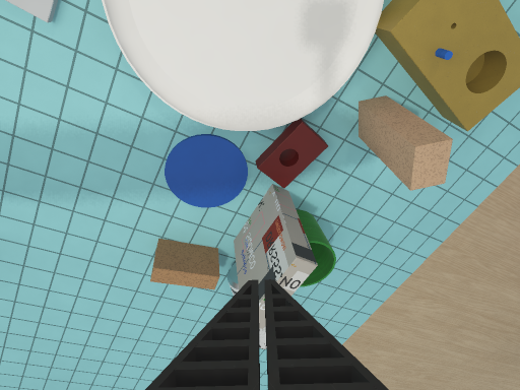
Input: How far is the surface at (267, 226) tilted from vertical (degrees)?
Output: About 0 deg
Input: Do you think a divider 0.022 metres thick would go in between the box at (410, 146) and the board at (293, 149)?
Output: Yes
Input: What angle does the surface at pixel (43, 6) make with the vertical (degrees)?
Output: About 90 deg
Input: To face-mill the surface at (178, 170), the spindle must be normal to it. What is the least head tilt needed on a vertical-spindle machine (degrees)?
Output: About 0 deg
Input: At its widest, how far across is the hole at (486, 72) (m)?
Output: About 0.037 metres
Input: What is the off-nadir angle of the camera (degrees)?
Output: About 34 deg
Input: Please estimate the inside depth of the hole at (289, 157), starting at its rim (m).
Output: About 0.013 metres
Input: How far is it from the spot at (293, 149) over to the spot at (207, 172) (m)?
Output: About 0.093 metres
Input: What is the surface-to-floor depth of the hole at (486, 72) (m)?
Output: About 0.028 metres
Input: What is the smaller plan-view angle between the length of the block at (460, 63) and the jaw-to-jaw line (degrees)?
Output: About 43 deg
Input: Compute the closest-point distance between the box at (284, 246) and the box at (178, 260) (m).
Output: About 0.022 metres
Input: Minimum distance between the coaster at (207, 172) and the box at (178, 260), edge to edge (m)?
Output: About 0.057 metres
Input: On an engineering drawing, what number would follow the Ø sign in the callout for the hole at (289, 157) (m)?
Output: About 0.020 metres
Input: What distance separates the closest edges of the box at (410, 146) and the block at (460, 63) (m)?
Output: About 0.028 metres
